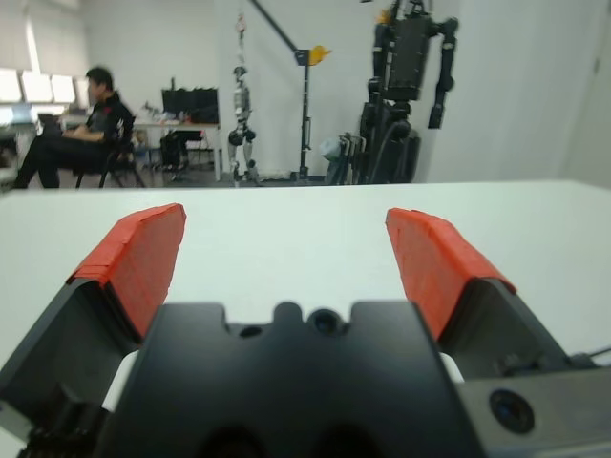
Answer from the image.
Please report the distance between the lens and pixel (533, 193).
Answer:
Measured from the camera, pixel (533, 193) is 0.697 meters away.
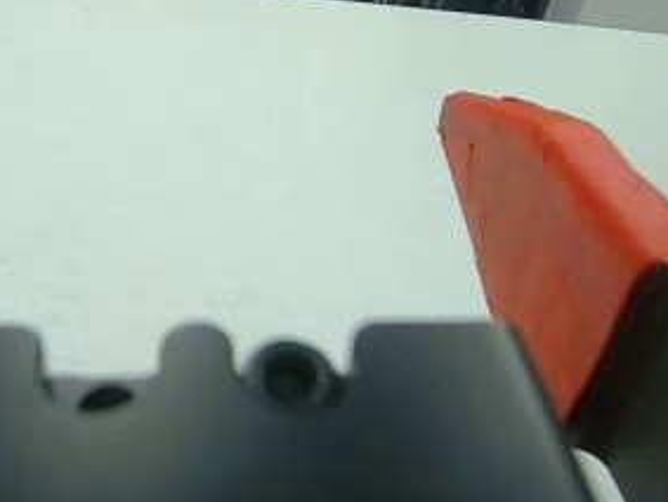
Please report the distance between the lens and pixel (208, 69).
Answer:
Measured from the camera, pixel (208, 69) is 0.457 meters away.
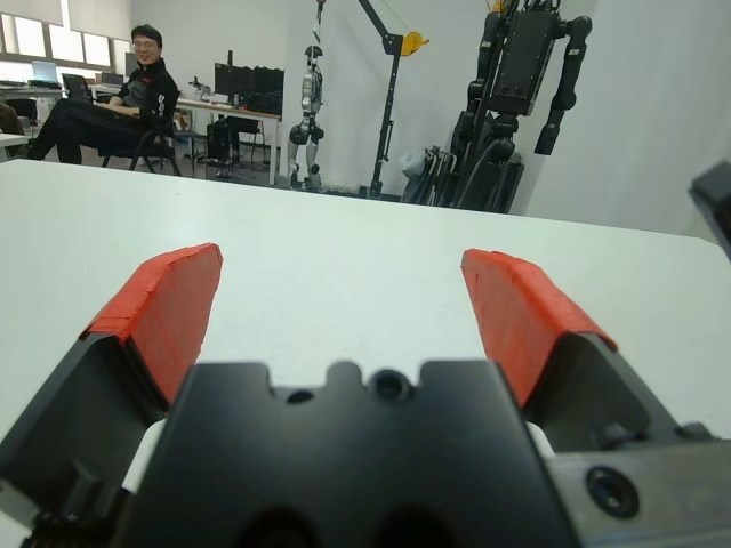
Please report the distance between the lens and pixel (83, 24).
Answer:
Measured from the camera, pixel (83, 24) is 3.948 meters away.
